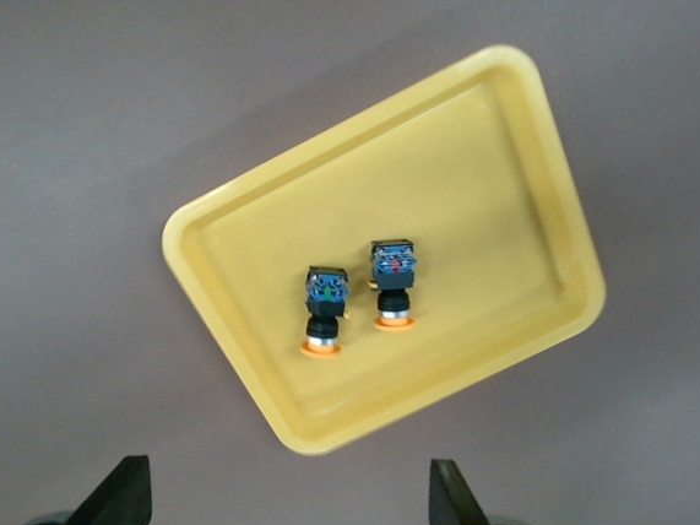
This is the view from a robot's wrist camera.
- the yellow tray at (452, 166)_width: 33.3 cm
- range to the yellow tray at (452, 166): 41.2 cm
